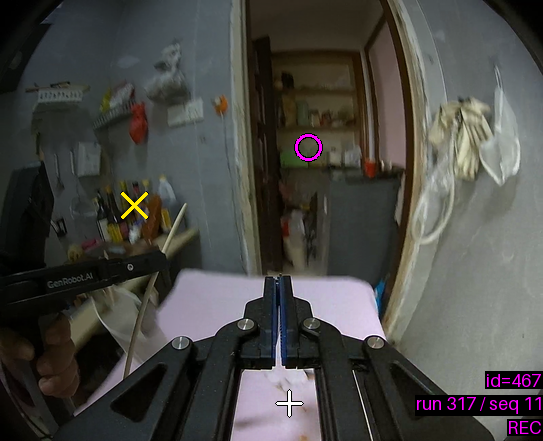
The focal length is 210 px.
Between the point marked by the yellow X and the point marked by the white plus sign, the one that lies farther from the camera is the point marked by the yellow X.
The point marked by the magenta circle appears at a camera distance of 6.3 feet.
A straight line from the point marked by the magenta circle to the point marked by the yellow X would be 5.4 feet long.
